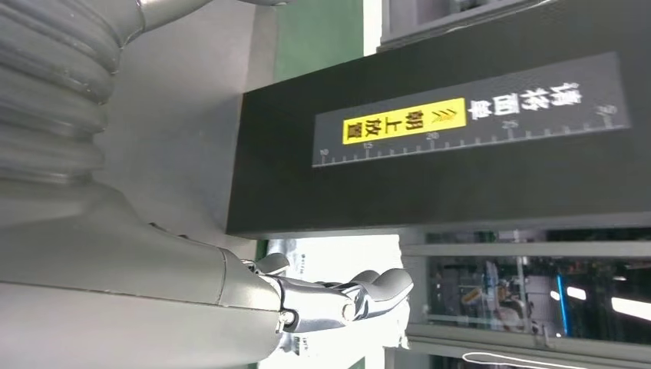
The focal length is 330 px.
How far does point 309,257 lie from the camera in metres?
0.354

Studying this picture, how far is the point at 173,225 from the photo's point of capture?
0.878ft

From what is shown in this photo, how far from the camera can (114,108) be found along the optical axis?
0.233m

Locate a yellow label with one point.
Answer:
(403, 122)
